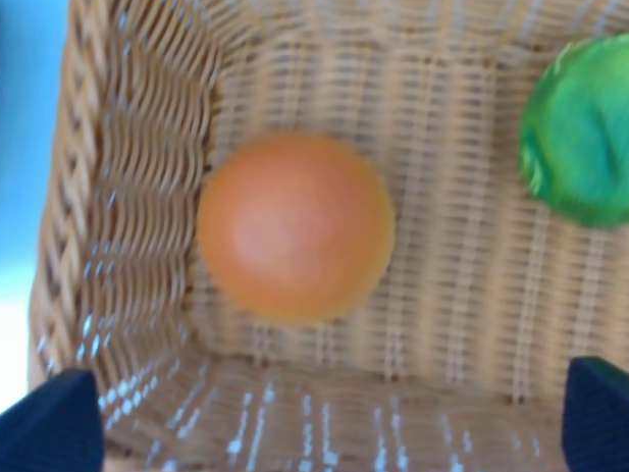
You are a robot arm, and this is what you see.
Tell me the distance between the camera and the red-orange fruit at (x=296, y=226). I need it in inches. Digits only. 7.2
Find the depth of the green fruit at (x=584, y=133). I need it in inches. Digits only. 7.4
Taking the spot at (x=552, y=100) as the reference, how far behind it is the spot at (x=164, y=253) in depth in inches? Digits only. 1.2
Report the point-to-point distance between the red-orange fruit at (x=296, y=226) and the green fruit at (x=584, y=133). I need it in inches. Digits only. 3.6
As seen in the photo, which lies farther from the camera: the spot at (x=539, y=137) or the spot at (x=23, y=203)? spot at (x=23, y=203)
